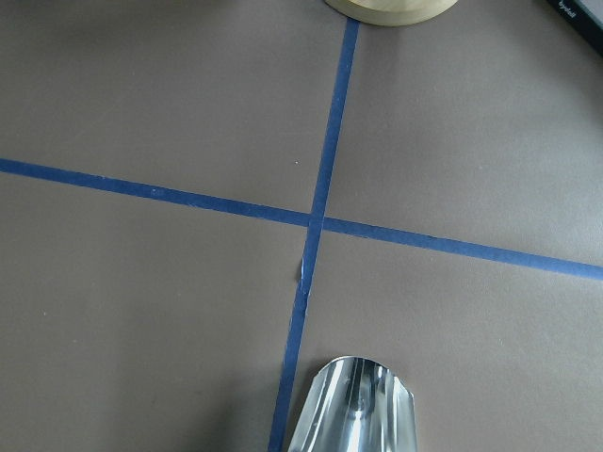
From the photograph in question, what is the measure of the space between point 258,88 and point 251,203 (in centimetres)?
8.8

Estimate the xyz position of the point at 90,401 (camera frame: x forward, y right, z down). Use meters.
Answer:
(0.313, -0.153, 0.128)

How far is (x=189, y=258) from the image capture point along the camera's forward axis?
320 mm

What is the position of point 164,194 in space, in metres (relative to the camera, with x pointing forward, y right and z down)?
(0.322, -0.102, -0.022)

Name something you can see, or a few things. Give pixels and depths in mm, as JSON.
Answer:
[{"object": "scoop", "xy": [353, 410], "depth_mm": 300}]

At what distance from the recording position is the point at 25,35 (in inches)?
12.83

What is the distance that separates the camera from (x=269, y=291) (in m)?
0.32

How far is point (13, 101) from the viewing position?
1.060ft

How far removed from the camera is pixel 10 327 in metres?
0.32

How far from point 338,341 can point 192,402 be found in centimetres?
11.4

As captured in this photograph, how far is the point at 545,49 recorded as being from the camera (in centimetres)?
33.4

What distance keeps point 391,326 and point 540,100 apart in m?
0.21

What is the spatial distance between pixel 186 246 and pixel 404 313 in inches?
6.63

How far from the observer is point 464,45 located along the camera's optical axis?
0.33 meters

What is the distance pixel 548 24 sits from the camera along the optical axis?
13.18 inches
